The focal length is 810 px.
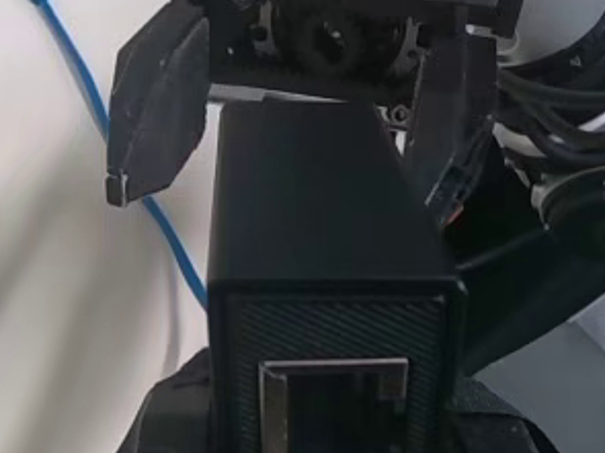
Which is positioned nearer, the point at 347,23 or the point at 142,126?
the point at 142,126

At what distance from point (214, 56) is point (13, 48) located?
0.816ft

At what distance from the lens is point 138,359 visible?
28.1cm

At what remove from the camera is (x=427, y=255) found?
72mm

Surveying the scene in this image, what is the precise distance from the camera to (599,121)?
0.322 meters

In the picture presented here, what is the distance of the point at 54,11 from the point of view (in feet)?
1.518

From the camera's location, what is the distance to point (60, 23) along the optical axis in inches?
17.67

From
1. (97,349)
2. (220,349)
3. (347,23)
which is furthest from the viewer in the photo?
(97,349)

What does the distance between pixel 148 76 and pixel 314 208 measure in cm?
7.9

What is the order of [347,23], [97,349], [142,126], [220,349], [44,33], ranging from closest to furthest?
1. [220,349]
2. [142,126]
3. [347,23]
4. [97,349]
5. [44,33]

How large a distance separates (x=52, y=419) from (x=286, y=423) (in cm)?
18.8

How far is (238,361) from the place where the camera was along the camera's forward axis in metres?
0.070

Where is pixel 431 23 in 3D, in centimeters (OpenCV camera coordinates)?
(2.8, -4.4, 18.4)

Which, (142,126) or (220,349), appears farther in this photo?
(142,126)

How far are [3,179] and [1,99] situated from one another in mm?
60

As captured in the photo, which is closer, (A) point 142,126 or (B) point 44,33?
(A) point 142,126

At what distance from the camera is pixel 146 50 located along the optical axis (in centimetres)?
15.8

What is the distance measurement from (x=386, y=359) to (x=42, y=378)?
203mm

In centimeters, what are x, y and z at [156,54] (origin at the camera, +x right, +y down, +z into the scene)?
(-2.8, -3.3, 15.9)

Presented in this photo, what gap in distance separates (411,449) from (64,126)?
1.084 ft

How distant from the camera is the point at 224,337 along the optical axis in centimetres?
6.9

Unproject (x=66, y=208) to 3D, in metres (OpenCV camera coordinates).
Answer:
(-0.096, -0.007, 0.325)

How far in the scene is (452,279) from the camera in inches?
2.72
